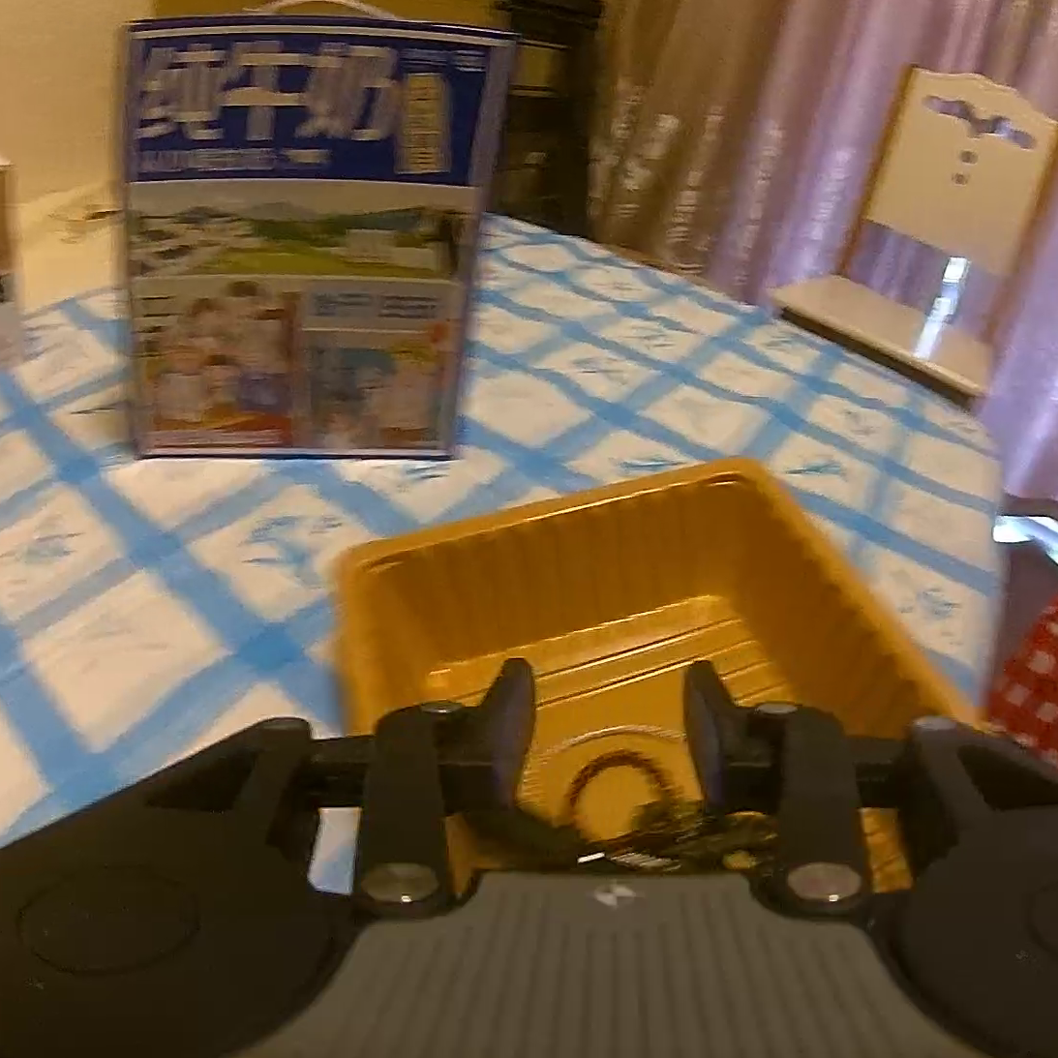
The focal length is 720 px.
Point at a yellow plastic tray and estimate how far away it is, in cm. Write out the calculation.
Position in the image: (613, 587)
Opposite edges: (606, 487), (675, 777)
Span in pixels = sqrt((675 - 606)**2 + (777 - 487)**2) = 298 px
Actual span ~ 13.7 cm
Depth = focal length * actual span / span in pixels = 720 * 13.7 / 298 = 33.1 cm
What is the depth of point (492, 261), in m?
0.836
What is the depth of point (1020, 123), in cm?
116.5
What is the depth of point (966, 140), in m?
1.235
